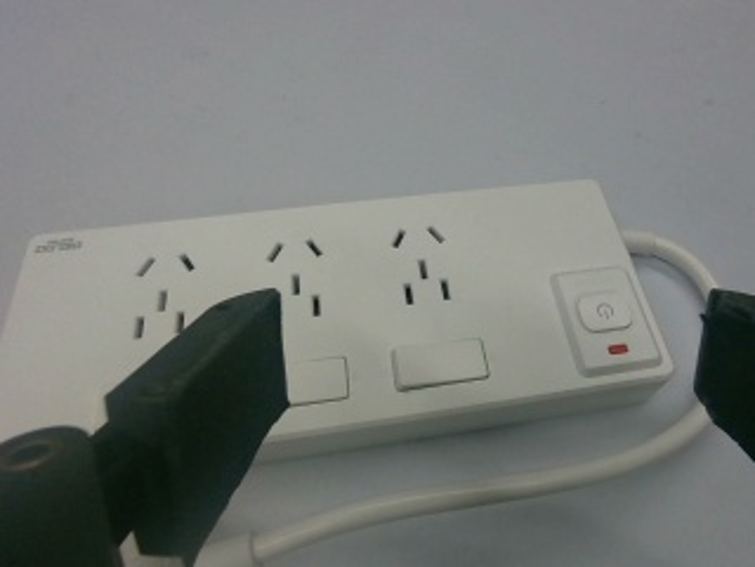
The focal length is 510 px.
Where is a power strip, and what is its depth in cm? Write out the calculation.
Pixel: (470, 324)
Edges: (299, 208), (325, 450)
Span in the image = √((325 − 299)² + (450 − 208)²) = 243 px
True span ≈ 8.8 cm
Distance = focal length × true span / span in the image = 510 × 8.8 / 243 = 18.5 cm
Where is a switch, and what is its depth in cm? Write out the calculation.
Pixel: (442, 362)
Edges: (395, 368), (485, 360)
Span in the image = √((485 − 395)² + (368 − 360)²) = 90 px
True span ≈ 2.9 cm
Distance = focal length × true span / span in the image = 510 × 2.9 / 90 = 16.4 cm
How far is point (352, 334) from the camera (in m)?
0.169
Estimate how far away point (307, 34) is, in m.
0.284
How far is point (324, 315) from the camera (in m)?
0.171
